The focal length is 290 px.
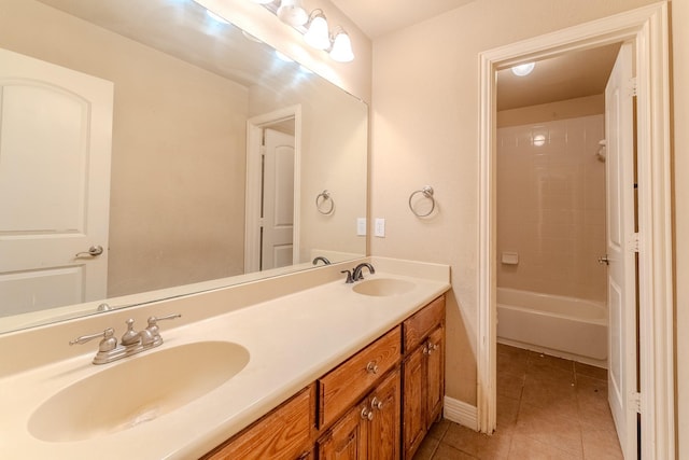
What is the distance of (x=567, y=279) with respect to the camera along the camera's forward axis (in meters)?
2.88

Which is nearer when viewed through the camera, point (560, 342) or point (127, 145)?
point (127, 145)

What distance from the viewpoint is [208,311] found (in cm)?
110

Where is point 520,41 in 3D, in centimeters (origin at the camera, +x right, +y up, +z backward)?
(90, 96, -148)

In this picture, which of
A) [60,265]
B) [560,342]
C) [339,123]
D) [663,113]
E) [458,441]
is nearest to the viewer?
[60,265]

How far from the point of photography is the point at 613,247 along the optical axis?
169cm

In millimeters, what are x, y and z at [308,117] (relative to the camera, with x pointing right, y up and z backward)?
(-211, 654, -1698)

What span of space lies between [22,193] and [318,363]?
94 centimetres

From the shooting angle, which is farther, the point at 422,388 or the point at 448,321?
the point at 448,321

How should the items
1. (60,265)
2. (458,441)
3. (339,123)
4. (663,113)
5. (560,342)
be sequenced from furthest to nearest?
1. (560,342)
2. (339,123)
3. (458,441)
4. (663,113)
5. (60,265)

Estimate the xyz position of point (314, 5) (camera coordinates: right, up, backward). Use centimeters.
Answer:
(-16, 119, -154)

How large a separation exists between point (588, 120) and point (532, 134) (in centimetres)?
45

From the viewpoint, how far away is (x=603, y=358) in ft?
7.37

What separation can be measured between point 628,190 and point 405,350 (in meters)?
1.29

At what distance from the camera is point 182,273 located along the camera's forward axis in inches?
44.8

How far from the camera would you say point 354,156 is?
196 cm

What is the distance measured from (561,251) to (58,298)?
3.66 meters

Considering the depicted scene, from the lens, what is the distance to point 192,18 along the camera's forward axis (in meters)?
1.13

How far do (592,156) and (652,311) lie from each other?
7.05 ft

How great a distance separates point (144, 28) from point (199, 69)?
0.21m

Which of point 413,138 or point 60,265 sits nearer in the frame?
point 60,265

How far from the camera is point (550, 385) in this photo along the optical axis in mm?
2031

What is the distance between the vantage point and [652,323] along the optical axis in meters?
1.21
